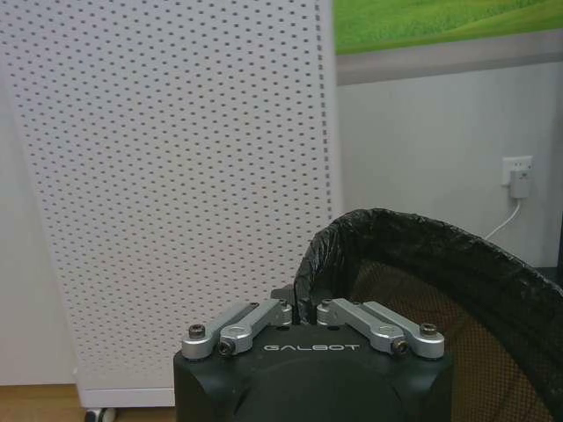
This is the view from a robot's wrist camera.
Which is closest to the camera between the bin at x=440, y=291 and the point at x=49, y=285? the bin at x=440, y=291
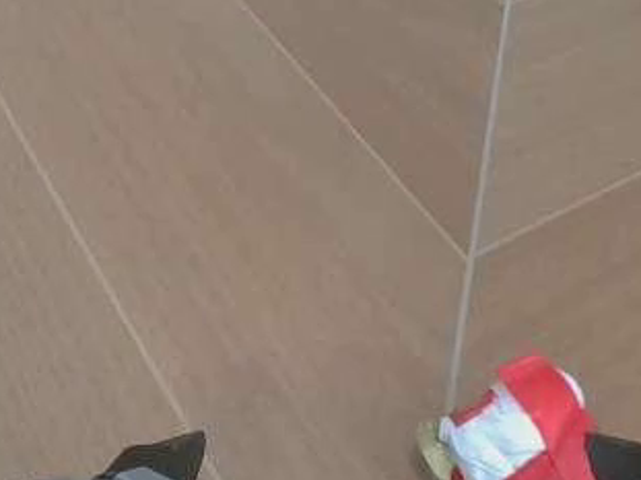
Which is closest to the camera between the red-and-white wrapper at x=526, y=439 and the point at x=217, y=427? the red-and-white wrapper at x=526, y=439
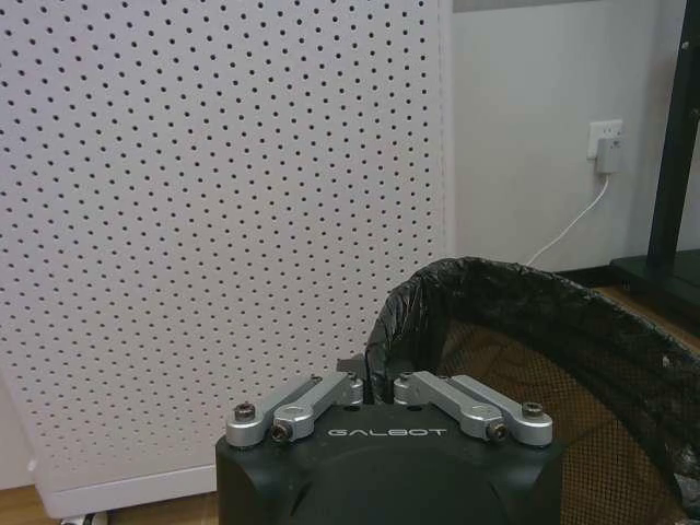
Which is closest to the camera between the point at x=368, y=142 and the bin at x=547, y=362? the bin at x=547, y=362
